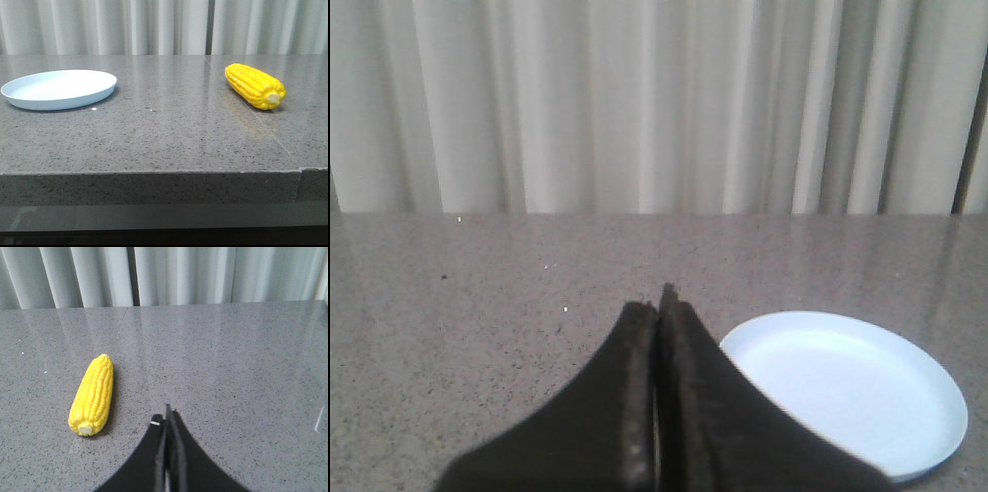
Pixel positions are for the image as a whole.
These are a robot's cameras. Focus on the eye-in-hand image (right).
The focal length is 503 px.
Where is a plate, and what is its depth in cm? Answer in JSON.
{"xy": [844, 389], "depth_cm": 41.3}
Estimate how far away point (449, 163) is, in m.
0.75
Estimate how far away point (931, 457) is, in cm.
34.0
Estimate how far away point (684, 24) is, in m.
0.69
